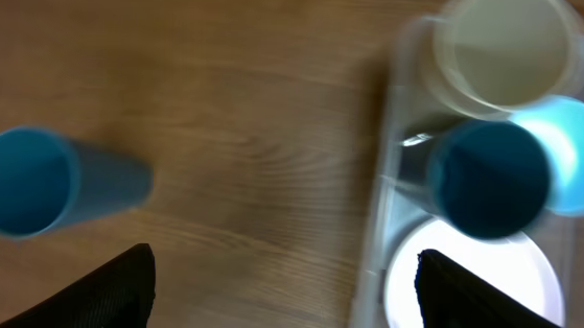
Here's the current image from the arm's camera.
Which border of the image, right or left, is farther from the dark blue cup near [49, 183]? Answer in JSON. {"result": "right"}
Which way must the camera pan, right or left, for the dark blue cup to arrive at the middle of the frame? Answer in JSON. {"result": "left"}
